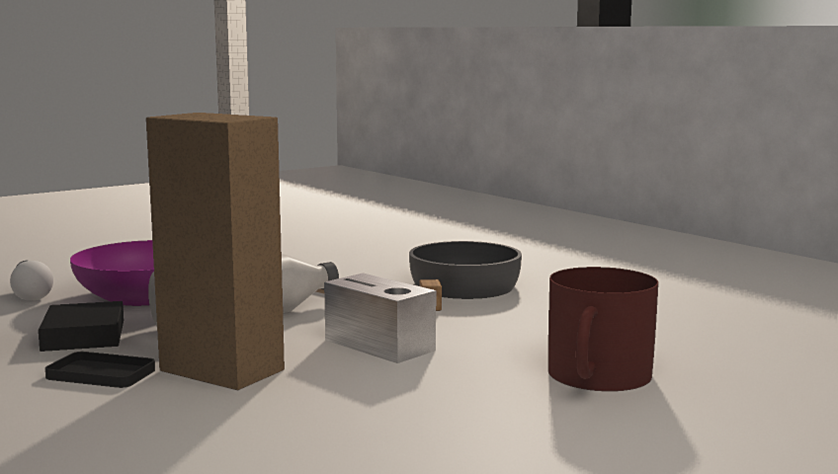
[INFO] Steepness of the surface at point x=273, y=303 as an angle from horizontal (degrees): 90
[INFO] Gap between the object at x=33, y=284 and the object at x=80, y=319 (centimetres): 9
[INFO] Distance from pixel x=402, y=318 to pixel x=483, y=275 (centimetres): 23
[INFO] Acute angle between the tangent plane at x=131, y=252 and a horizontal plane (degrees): 73
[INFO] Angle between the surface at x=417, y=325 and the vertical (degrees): 0
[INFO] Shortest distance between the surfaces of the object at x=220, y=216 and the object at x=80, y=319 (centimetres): 9
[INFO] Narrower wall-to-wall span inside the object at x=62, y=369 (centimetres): 5
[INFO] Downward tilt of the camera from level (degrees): 12
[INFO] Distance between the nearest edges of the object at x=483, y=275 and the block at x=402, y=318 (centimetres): 14
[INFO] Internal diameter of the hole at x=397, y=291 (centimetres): 3
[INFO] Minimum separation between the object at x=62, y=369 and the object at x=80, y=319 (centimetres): 4
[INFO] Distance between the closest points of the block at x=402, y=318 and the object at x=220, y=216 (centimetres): 8
